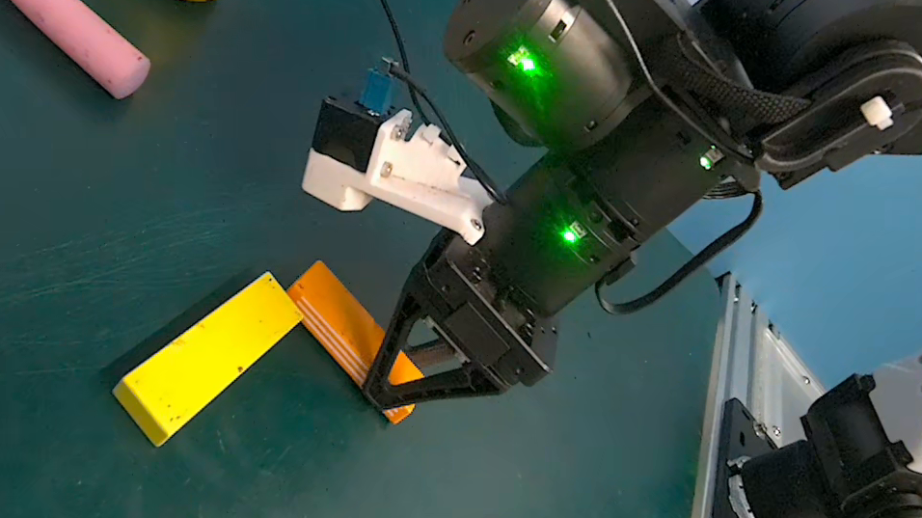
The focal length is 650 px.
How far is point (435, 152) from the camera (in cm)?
29.1
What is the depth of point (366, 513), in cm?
29.5
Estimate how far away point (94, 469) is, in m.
0.236
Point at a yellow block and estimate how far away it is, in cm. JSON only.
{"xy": [173, 385], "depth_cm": 25.7}
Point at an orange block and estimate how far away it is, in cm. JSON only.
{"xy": [339, 320], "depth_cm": 32.4}
